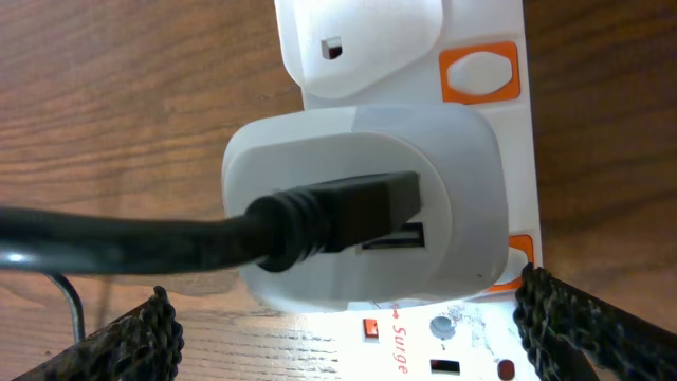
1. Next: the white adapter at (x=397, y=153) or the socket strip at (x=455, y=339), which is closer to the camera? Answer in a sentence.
In this photo, of the white adapter at (x=397, y=153) and the socket strip at (x=455, y=339), the one closer to the camera is the white adapter.
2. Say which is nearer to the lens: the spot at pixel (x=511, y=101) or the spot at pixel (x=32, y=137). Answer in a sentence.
For the spot at pixel (x=511, y=101) versus the spot at pixel (x=32, y=137), closer to the camera is the spot at pixel (x=511, y=101).
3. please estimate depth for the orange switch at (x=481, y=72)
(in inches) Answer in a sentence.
The orange switch at (x=481, y=72) appears at a camera distance of 3.6 inches.
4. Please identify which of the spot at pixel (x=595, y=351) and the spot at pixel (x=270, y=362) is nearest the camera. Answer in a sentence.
Comparing the spot at pixel (x=595, y=351) and the spot at pixel (x=270, y=362), the smaller distance from the camera belongs to the spot at pixel (x=595, y=351).
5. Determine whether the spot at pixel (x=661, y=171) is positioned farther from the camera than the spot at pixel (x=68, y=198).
No
